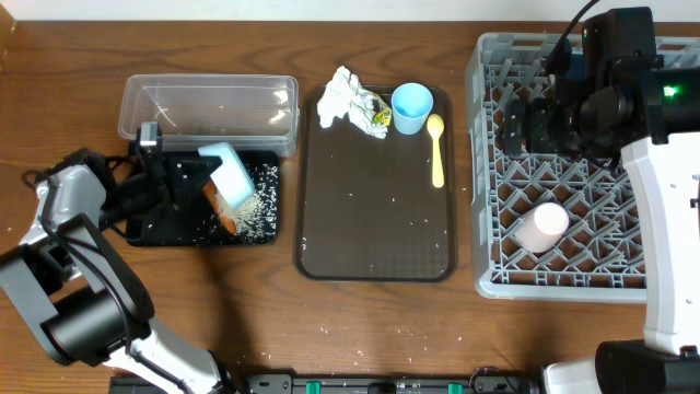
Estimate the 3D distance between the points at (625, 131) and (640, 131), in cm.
2.3
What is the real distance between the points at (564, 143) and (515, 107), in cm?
7.3
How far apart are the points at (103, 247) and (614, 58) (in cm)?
52.1
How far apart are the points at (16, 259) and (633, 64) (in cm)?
60.5
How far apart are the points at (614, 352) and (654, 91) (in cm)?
23.6
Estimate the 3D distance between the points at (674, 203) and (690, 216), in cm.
1.6
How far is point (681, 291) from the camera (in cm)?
39.7
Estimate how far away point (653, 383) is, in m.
0.400
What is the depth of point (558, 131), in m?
0.574
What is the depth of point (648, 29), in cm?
47.2
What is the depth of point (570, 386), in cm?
61.3
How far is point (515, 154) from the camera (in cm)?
61.3
